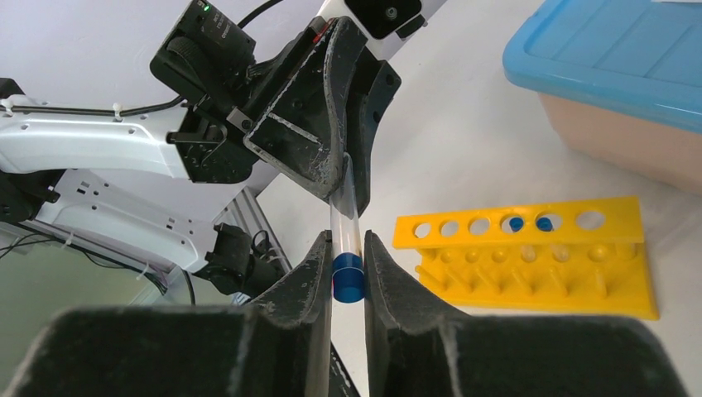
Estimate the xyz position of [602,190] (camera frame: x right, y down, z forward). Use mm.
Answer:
(277, -9, 395)

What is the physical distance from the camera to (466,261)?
1.409 feet

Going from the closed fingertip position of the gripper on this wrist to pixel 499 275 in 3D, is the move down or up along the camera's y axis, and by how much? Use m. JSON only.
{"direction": "down", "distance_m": 0.069}

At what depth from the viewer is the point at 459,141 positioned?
0.551 metres

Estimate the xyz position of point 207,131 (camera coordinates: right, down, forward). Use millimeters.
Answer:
(-131, -61, 318)

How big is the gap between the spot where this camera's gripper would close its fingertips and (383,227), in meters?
0.403

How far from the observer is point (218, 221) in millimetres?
842

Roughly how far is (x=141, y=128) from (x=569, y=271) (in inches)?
17.12

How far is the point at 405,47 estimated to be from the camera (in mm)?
781

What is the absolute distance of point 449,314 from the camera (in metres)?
0.071

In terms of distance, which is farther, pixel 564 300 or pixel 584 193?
pixel 584 193

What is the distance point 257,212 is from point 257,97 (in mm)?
573

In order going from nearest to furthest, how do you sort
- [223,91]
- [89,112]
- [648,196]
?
[223,91] → [89,112] → [648,196]

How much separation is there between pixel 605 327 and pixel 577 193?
0.443 m

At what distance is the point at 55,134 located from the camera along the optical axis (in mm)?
317

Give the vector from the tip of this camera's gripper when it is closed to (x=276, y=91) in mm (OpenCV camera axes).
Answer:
(-46, -83, 71)

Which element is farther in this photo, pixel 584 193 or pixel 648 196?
pixel 584 193

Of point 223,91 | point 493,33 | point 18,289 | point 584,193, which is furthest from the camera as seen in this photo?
point 18,289

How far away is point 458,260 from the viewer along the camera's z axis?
437 millimetres

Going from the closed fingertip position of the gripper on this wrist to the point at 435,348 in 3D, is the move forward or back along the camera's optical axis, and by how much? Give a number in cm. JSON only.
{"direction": "back", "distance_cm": 11.1}

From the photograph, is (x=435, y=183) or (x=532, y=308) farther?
(x=435, y=183)

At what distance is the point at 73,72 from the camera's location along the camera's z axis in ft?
1.971

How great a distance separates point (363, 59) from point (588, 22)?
25.2cm

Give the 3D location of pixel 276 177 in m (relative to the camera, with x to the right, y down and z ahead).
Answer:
(-0.173, -0.048, 0.801)

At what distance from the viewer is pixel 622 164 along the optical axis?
1.263 ft

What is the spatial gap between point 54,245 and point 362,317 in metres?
0.643

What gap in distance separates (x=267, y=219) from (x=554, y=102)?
0.552 meters
